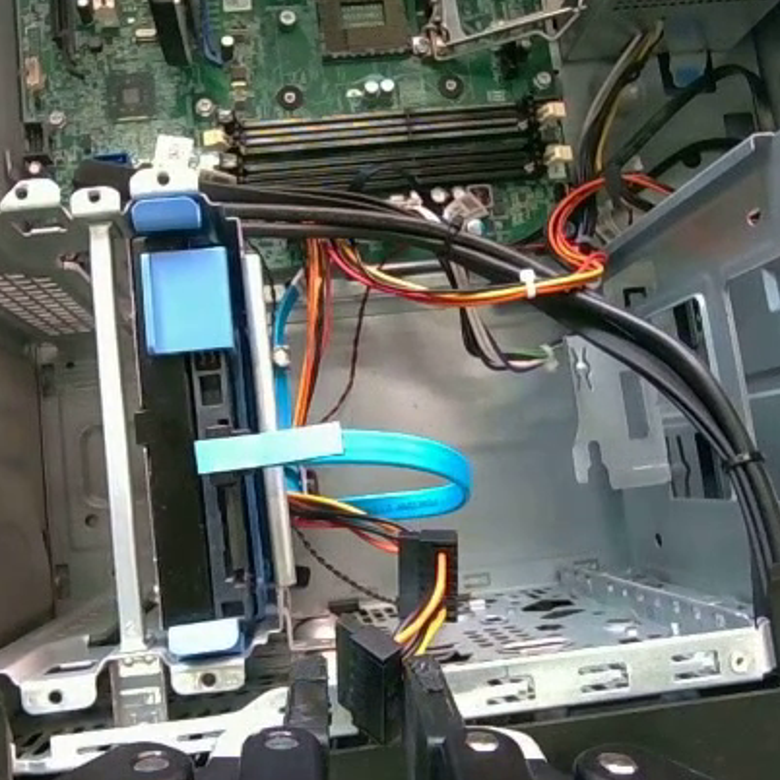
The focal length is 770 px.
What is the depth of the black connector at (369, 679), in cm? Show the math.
True size ≈ 2.3 cm
Edges: (369, 625), (369, 736)
Apparent size = 736 - 625 = 111 px
Distance = focal length · true size / apparent size = 770 · 2.3 / 111 = 16.0 cm
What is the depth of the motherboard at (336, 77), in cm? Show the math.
True size ≈ 24.4 cm
Edges: (22, 77), (555, 77)
Apparent size = 555 - 22 = 533 px
Distance = focal length · true size / apparent size = 770 · 24.4 / 533 = 35.2 cm
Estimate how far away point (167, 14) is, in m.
0.291
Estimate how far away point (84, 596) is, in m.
0.331
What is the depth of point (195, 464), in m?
0.192
